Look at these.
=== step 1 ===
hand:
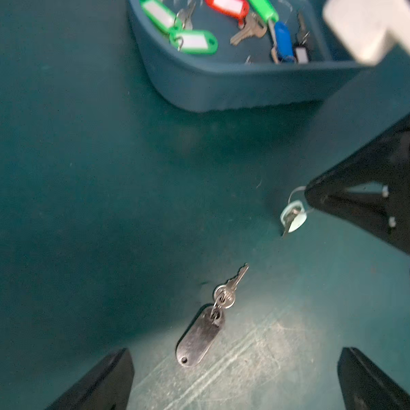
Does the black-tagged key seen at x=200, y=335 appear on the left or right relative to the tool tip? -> That's left.
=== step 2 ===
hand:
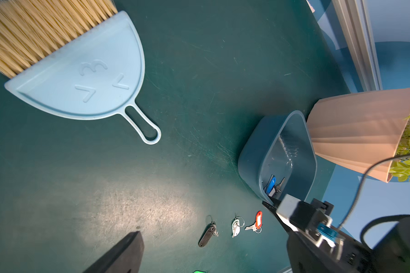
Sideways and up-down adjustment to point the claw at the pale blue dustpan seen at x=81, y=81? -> 0.133 m left and 0.072 m up in the gripper's frame.
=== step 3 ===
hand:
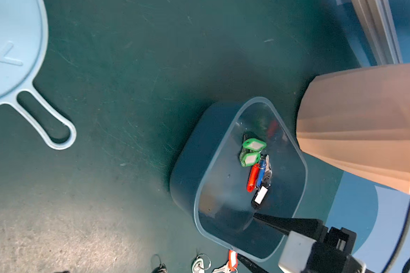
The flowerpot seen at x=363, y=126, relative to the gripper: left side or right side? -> Right, no doubt.
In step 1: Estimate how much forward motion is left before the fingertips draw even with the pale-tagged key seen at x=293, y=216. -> Approximately 0.126 m.
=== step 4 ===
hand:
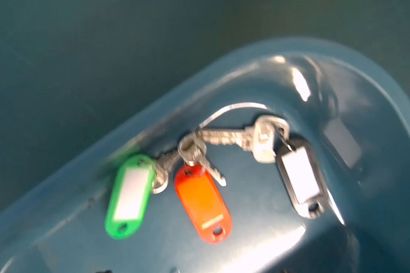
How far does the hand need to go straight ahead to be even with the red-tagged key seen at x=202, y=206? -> The red-tagged key seen at x=202, y=206: 0.044 m.
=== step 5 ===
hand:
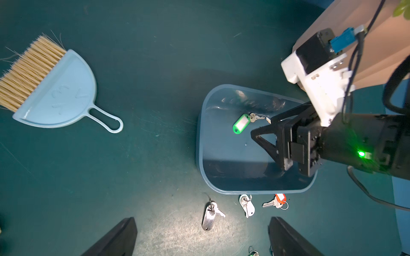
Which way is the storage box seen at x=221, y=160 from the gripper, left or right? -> Right.
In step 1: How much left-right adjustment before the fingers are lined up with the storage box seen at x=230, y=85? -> My estimate is 0.004 m left.
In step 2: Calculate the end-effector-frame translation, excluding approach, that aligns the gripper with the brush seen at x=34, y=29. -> Translate 0.151 m left and 0.111 m up.
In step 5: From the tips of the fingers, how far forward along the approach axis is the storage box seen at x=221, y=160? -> Approx. 0.173 m.
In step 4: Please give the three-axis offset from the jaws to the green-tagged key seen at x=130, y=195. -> 0.035 m left, 0.001 m up and 0.040 m forward to get there.
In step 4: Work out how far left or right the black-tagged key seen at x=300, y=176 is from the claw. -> About 0.060 m right.
